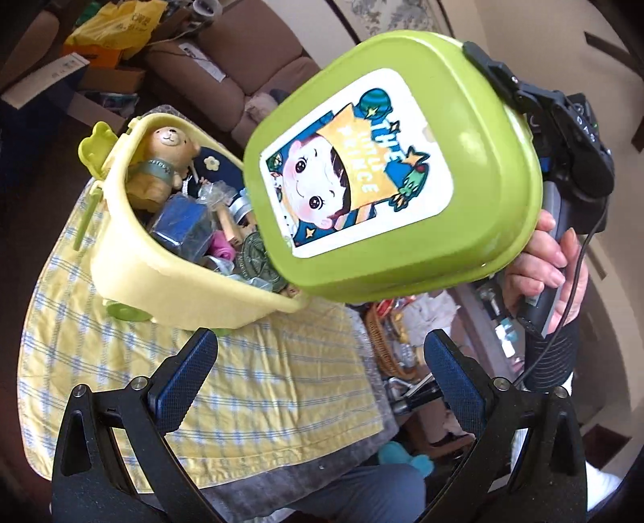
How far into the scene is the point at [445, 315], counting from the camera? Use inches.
72.2 inches

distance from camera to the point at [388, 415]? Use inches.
25.7 inches

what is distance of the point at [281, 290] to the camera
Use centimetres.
27.3 centimetres

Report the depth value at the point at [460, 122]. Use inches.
4.2 inches

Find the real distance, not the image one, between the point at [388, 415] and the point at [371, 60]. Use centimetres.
84.1 centimetres

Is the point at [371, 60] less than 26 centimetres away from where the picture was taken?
yep

